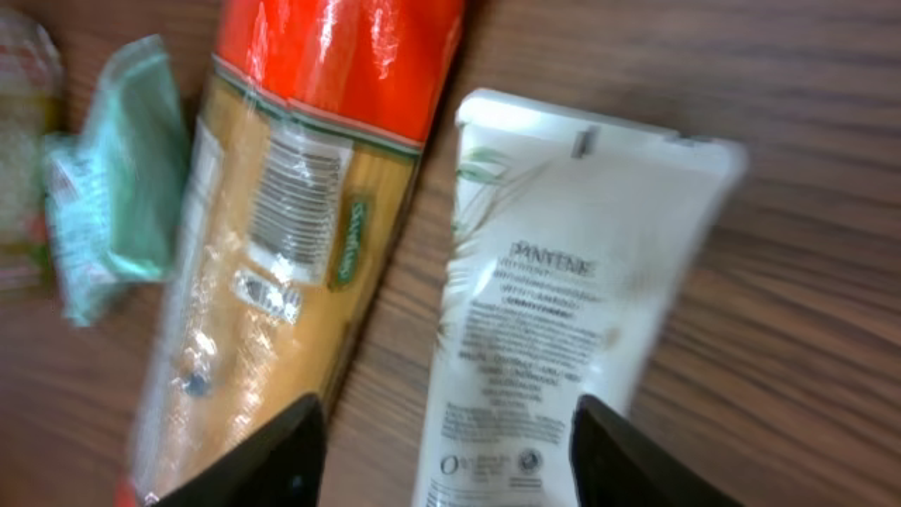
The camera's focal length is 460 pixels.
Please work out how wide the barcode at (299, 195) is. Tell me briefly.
About 0.9 inches across.
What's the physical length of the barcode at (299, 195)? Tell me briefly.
Roughly 1.5 inches.
